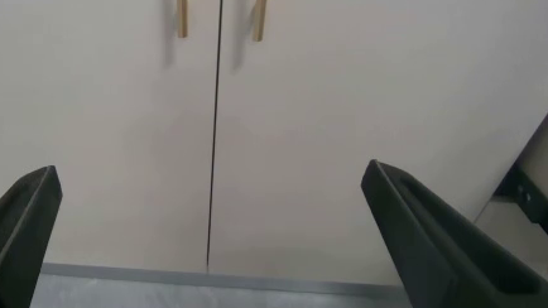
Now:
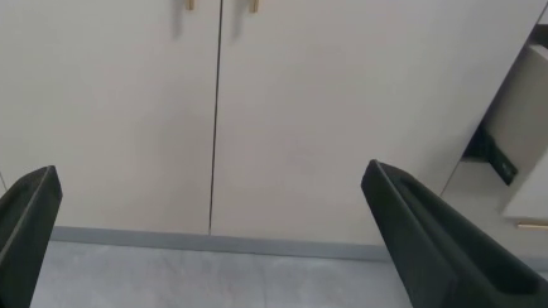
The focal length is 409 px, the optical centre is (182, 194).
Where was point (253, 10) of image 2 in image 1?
[257, 38]
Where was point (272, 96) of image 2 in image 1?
[278, 130]
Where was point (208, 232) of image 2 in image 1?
[207, 271]
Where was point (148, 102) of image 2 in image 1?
[137, 136]
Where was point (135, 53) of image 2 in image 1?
[121, 83]
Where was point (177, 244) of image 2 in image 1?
[172, 278]
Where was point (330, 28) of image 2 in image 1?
[347, 56]
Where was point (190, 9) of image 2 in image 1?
[183, 36]
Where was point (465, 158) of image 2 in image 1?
[495, 197]
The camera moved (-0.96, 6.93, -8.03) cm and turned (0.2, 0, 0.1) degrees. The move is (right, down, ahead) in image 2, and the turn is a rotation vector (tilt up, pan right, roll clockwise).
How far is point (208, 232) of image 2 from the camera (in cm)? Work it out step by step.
Same point in image 1: (207, 271)
Lens distortion: small
Without the rotation = (207, 271) rotated by (-0.2, 0, -0.1) degrees = (207, 272)
Shift in y = 272 − 232 = 40 px
Pixels from centre = 272 − 194 = 78 px
Depth = (focal length × move down − pixels from centre × move ahead) / shift = (409 × 6.93 − 78 × (-8.03)) / 40 = (2834.37 − (-626.34)) / 40 = 3460.71 / 40 = 86.5 cm
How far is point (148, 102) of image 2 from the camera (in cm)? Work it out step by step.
Same point in image 1: (137, 136)
Lens distortion: small
Without the rotation = (137, 136) rotated by (-0.2, 0, -0.1) degrees = (137, 138)
Shift in y = 138 − 102 = 36 px
Pixels from centre = 138 − 194 = -56 px
Depth = (focal length × move down − pixels from centre × move ahead) / shift = (409 × 6.93 − (-56) × (-8.03)) / 36 = (2834.37 − 449.68) / 36 = 2384.69 / 36 = 66.2 cm
